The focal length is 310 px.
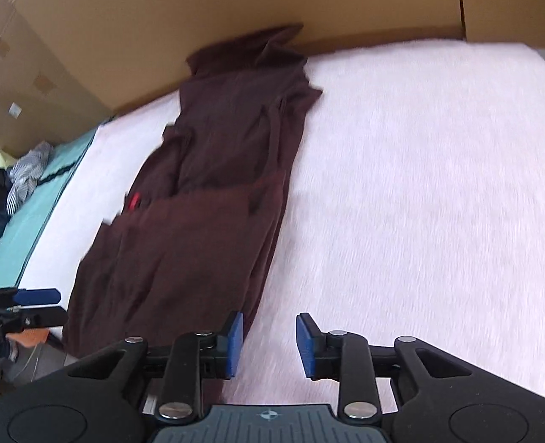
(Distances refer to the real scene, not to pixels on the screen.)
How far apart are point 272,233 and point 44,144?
935 mm

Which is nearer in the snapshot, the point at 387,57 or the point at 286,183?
the point at 286,183

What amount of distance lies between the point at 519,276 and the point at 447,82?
0.715 feet

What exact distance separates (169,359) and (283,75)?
1.176ft

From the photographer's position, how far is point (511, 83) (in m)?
0.23

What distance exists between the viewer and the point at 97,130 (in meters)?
0.64

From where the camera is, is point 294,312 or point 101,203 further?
point 101,203

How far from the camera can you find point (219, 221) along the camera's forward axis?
0.24 meters

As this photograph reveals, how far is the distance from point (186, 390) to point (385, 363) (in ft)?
0.19

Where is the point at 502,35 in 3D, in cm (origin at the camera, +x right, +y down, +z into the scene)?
(28.5, -24.2, 26.5)

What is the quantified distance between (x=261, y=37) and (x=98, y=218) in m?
0.34

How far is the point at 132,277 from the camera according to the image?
0.818 ft

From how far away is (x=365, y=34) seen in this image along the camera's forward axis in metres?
0.35

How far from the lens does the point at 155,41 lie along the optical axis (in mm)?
416

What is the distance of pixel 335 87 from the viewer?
0.34 metres

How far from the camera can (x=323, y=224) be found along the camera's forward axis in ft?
0.79

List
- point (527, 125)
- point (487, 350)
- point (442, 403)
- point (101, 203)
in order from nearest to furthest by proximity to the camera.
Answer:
point (442, 403)
point (487, 350)
point (527, 125)
point (101, 203)

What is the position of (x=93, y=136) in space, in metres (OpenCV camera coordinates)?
(-0.427, -0.211, 0.651)

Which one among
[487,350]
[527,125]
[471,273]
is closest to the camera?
[487,350]

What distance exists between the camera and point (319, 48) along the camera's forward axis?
389mm

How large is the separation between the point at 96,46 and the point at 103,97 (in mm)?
147

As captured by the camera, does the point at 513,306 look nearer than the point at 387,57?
Yes

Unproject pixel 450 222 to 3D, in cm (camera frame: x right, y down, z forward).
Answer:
(12.3, -0.1, 19.4)
